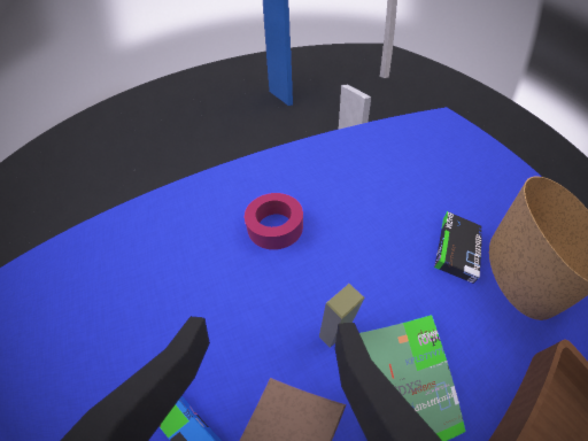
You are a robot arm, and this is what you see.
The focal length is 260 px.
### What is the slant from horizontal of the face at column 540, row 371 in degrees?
90

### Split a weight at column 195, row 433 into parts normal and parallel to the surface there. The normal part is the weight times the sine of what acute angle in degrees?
90

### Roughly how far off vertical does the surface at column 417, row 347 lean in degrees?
90

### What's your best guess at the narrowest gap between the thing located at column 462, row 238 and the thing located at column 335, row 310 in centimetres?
10.0

